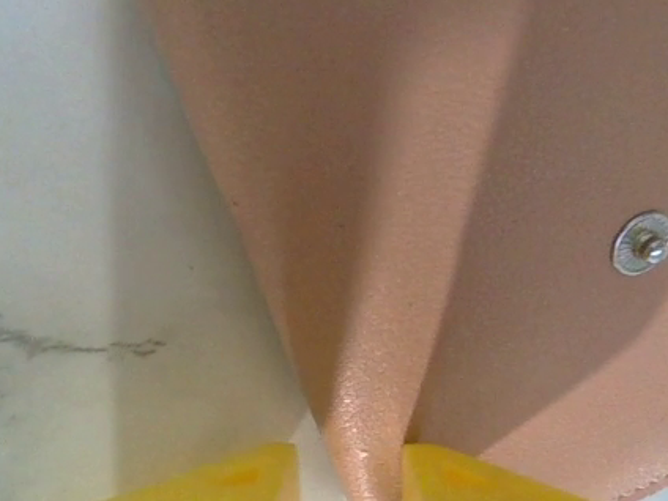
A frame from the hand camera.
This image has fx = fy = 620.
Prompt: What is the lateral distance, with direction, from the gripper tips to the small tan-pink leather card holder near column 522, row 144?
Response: Right by 1.9 cm

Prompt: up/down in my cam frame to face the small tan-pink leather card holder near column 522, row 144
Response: Up

